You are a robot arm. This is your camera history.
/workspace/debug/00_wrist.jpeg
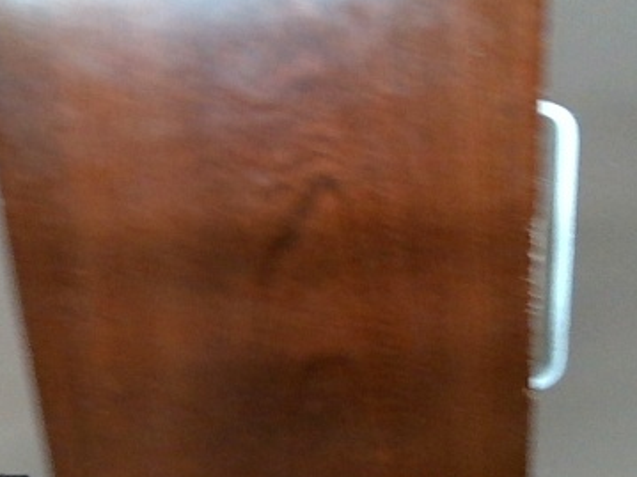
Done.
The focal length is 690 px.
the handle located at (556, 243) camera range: 555 millimetres
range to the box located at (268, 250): 330 millimetres
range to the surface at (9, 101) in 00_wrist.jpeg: 305 millimetres
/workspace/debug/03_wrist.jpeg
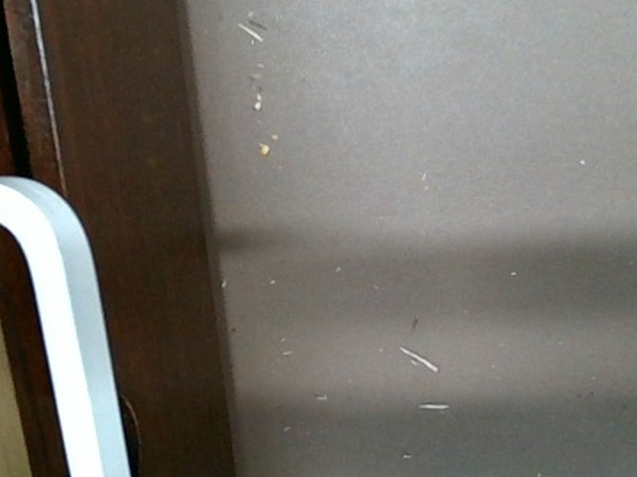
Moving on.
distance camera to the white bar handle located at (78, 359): 132 millimetres
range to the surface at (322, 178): 274 millimetres
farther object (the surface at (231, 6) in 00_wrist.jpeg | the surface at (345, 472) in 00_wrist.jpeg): the surface at (345, 472) in 00_wrist.jpeg
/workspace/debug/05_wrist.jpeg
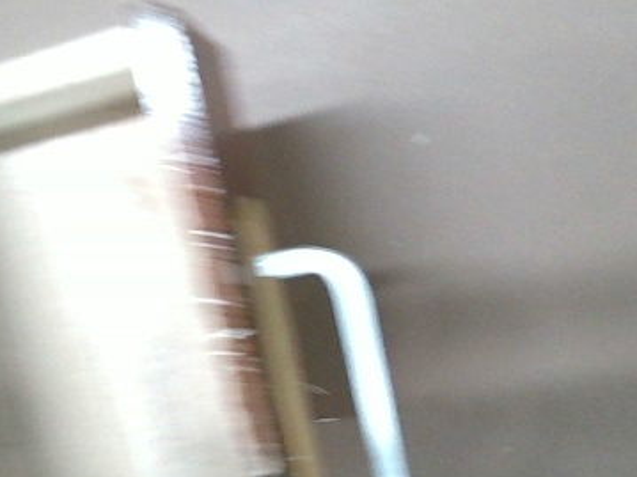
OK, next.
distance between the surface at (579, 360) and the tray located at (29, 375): 276 millimetres
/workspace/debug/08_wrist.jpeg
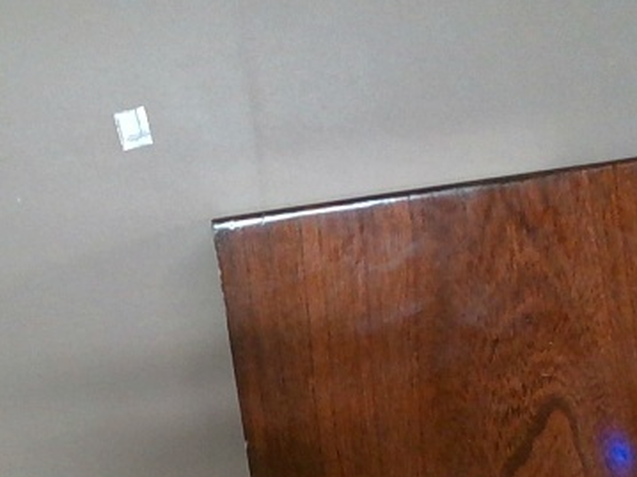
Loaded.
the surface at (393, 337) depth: 341 millimetres
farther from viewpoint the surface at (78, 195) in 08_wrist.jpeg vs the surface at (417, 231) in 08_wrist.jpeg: the surface at (78, 195) in 08_wrist.jpeg
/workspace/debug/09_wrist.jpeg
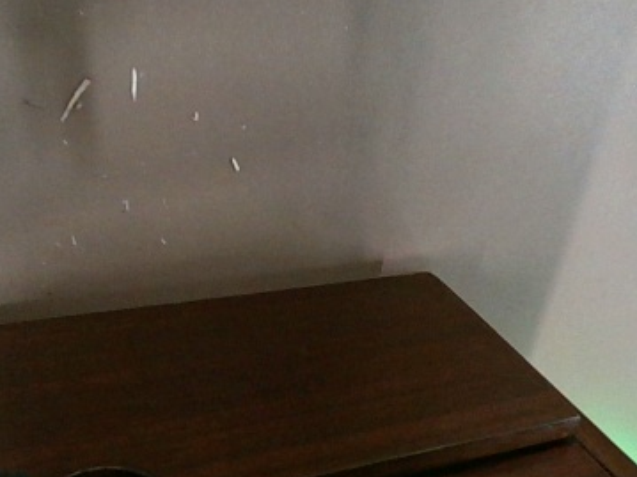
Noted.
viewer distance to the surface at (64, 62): 225 millimetres
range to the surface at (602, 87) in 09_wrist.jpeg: 324 millimetres
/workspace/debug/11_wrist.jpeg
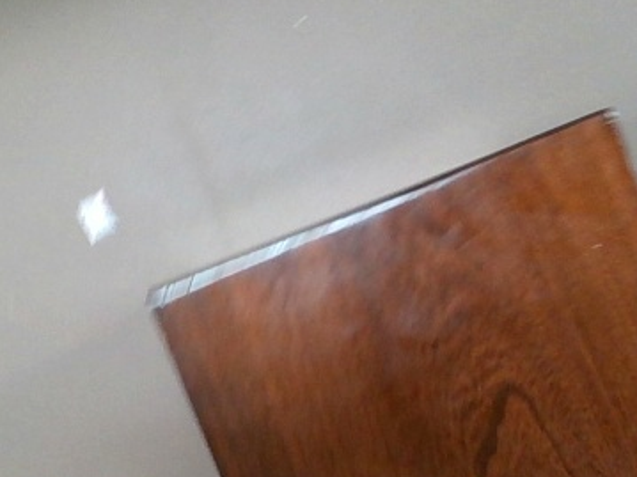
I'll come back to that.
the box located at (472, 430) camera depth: 361 millimetres
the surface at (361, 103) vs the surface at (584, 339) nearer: the surface at (584, 339)
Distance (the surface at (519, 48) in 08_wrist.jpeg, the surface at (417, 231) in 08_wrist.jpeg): 282 millimetres
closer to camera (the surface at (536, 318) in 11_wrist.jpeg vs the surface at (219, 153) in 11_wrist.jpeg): the surface at (536, 318) in 11_wrist.jpeg
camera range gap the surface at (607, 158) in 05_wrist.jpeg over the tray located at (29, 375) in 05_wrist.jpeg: 101 millimetres
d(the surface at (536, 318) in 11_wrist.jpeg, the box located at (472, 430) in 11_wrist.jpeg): 66 millimetres
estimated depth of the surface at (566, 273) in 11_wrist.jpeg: 364 millimetres
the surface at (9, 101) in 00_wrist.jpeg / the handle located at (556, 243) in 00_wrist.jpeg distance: 415 millimetres
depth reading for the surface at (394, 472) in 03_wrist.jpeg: 290 millimetres
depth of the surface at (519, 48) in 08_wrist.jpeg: 559 millimetres
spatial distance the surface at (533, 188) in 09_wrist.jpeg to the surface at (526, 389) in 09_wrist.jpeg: 124 millimetres
